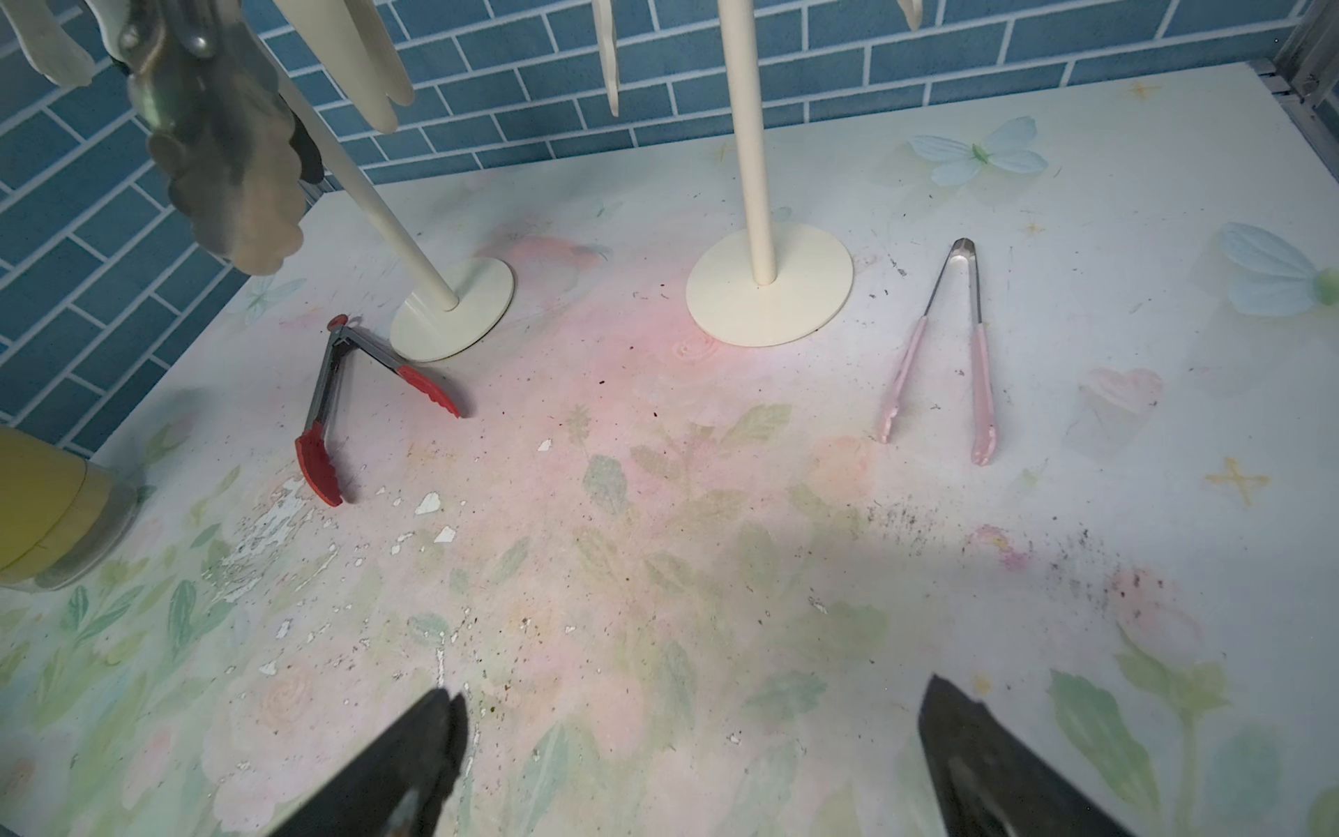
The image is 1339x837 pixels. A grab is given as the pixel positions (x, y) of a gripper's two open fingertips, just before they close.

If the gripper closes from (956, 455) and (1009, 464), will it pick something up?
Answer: No

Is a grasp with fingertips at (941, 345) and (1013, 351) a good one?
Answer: Yes

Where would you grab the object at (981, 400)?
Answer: [[955, 374], [1002, 377]]

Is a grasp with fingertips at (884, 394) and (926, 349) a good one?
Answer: No

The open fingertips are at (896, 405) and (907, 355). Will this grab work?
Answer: No

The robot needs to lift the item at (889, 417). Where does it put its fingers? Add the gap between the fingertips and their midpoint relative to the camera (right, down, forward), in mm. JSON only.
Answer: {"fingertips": [[883, 371], [924, 380]], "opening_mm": 27, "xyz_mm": [157, -37, 325]}

